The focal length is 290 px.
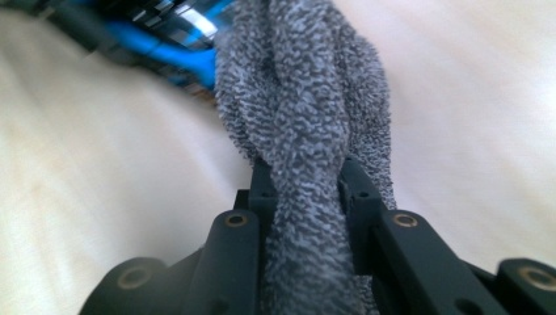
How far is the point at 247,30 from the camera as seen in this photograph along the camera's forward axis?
0.287 feet

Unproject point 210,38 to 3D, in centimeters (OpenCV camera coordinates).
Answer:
(-3.2, -5.7, 13.6)

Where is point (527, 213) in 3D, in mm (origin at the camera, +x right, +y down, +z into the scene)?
(114, 26, 129)

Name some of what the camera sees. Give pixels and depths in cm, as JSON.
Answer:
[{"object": "grey terry cloth", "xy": [302, 99], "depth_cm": 7.8}]

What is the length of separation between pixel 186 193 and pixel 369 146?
8.7cm

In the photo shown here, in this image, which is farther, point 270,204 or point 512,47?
point 512,47

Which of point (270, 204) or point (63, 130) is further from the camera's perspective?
point (63, 130)

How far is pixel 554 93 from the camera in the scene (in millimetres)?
150

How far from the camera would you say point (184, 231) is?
0.132 metres

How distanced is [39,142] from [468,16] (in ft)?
0.835

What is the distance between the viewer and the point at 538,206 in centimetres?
13.0

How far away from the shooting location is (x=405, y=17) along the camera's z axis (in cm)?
17.2

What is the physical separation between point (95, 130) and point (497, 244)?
0.204m

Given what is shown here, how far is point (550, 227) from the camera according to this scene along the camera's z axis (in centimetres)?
12.7

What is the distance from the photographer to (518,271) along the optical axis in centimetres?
5.5

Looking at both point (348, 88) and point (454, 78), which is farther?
point (454, 78)

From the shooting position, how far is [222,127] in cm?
15.0

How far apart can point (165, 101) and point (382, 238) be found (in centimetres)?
13.4
